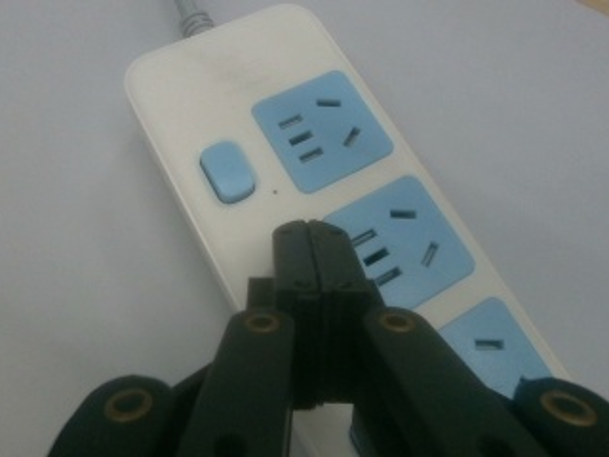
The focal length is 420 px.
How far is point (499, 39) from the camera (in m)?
0.184
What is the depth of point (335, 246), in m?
0.086
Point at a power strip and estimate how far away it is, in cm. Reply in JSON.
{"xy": [280, 147], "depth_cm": 12.4}
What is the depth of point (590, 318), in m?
0.148
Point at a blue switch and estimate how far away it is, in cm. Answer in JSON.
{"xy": [223, 162], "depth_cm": 12.0}
